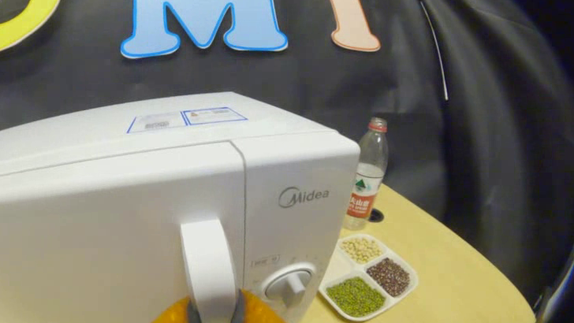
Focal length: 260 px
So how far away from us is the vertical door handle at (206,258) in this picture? ~3.9 in.
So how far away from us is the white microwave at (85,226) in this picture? ~3.4 in.
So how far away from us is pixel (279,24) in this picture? ~19.3 in.
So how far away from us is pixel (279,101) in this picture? ~21.6 in.
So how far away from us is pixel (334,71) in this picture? ~23.1 in.
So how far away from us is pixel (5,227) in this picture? ~2.5 in.
